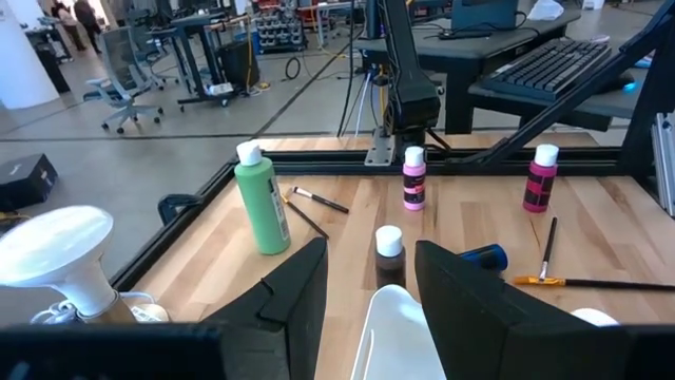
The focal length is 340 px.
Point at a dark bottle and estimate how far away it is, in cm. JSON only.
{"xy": [390, 251], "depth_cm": 35.2}
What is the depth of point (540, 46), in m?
0.916
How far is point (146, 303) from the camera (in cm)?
43.5
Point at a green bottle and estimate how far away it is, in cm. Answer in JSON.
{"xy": [254, 170], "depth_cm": 42.9}
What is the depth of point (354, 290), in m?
0.422
